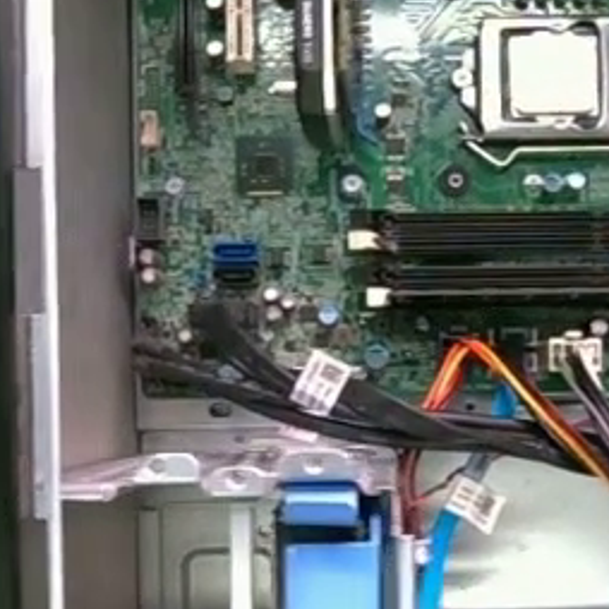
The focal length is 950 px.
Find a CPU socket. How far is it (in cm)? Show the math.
Location: (552, 82)
Opposite edges: (550, 14), (558, 151)
Size in pixels = √((558 − 550)² + (151 − 14)²) = 137 px
True size ≈ 5.1 cm
Depth = focal length × true size ÷ size in pixels = 950 × 5.1 ÷ 137 = 35.4 cm
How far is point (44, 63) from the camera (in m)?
0.20
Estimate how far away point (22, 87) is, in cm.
20.3
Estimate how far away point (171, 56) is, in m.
0.35
